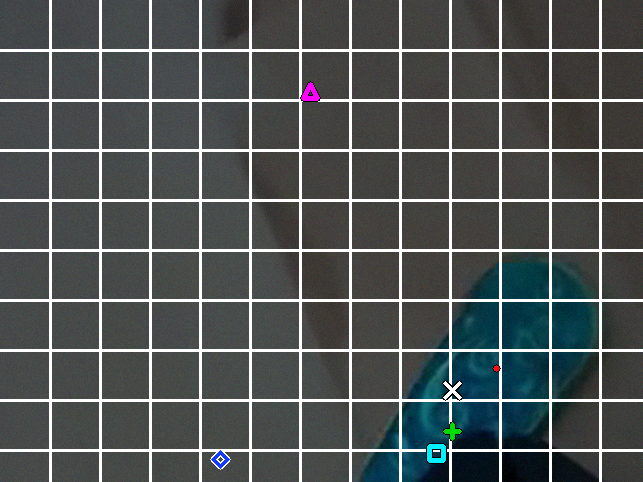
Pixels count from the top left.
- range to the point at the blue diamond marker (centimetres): 13.6
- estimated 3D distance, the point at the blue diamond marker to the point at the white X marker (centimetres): 3.9
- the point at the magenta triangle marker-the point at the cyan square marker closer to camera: point at the cyan square marker
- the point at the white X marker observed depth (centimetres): 11.9
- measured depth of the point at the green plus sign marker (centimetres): 11.7
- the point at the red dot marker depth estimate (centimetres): 11.8
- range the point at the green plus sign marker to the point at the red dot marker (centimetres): 1.0
